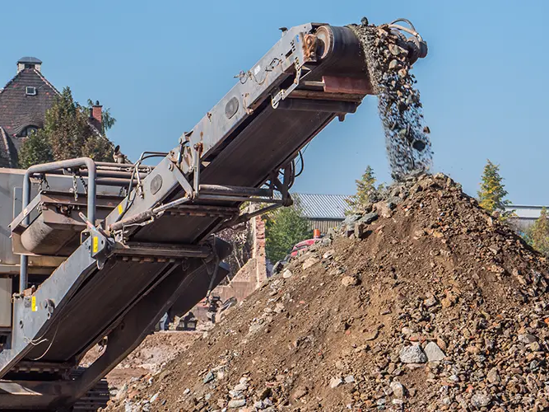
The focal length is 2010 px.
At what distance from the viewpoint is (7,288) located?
64.8 ft

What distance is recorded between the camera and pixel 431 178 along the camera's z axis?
19997mm

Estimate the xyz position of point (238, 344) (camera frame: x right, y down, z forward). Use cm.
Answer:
(-34, 131, 1894)

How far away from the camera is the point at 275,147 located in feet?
54.8

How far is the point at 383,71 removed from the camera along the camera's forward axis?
1503cm

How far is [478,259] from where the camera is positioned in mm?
18152

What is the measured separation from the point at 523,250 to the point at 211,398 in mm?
3632

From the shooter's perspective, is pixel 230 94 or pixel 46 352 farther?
pixel 46 352

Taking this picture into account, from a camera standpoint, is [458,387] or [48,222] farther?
[48,222]

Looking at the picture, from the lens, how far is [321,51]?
14.6 meters

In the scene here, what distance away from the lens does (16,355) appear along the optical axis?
19.4 m

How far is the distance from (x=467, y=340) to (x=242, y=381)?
7.25 feet

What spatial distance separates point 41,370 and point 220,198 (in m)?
4.59

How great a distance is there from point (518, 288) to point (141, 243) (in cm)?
338

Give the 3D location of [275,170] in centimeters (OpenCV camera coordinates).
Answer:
(1, -30, 1727)

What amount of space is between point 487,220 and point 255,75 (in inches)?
182

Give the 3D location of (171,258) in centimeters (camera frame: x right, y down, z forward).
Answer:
(-96, 49, 1883)

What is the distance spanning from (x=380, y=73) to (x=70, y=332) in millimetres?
6198

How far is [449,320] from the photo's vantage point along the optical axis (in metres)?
16.8

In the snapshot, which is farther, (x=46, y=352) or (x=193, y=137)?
(x=46, y=352)

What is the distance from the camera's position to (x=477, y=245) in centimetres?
1850
